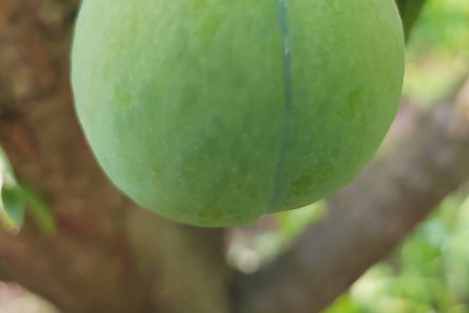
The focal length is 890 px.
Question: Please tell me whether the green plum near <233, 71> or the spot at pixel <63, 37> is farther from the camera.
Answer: The spot at pixel <63, 37>.

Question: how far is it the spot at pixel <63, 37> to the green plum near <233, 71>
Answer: 0.098 meters.

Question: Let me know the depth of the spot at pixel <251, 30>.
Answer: 0.118 meters.

